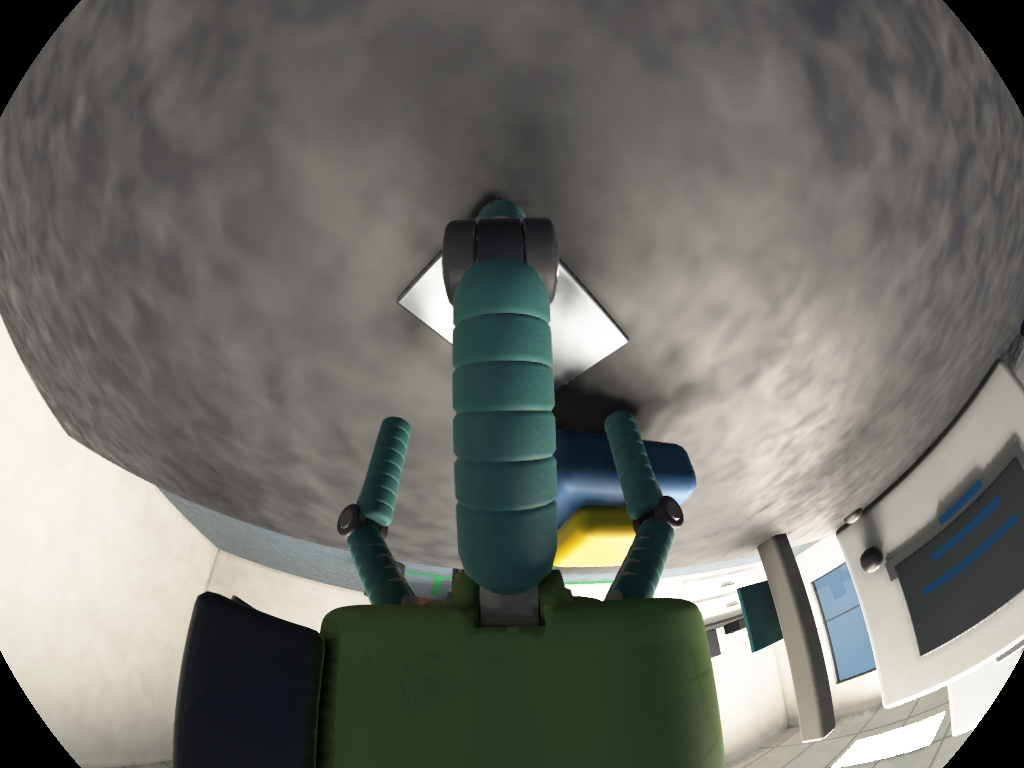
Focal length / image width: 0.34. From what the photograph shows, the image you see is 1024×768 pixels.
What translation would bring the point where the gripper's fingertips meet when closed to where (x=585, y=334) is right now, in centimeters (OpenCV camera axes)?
(3.9, -2.0, 3.9)

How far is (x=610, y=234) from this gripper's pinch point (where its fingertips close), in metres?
0.078

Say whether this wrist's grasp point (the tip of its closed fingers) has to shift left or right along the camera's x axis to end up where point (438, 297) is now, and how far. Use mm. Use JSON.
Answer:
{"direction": "left", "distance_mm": 32}

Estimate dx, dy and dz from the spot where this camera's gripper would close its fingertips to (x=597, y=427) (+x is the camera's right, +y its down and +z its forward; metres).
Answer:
(0.060, 0.034, 0.096)

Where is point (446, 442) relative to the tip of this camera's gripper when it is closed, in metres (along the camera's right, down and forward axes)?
(-0.043, 0.045, 0.103)

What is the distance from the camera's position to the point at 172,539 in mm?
2346

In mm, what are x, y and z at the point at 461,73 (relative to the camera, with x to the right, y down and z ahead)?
(-19, -117, 94)

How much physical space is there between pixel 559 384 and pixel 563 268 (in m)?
0.070

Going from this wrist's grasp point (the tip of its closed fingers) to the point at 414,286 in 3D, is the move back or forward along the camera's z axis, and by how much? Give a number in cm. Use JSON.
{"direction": "forward", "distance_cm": 1.9}

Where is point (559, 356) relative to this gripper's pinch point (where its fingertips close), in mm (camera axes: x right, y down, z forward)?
(27, -10, 48)

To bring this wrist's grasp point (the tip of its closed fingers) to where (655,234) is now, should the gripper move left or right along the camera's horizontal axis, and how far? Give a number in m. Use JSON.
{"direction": "right", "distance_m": 0.068}

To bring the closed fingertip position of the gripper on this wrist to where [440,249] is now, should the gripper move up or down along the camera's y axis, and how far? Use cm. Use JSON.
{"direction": "up", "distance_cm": 5.5}

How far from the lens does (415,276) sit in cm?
15.4

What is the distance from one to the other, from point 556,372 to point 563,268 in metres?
0.061

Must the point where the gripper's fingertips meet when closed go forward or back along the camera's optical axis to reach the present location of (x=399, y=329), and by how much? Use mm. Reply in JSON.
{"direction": "forward", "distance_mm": 40}

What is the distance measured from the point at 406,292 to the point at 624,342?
0.112 metres

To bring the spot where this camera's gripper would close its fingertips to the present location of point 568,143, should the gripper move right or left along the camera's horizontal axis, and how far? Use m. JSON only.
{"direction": "right", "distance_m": 0.025}

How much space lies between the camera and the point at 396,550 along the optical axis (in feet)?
1.260

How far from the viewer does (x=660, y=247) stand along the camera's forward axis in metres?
0.144

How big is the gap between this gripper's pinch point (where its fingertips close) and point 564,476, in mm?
69
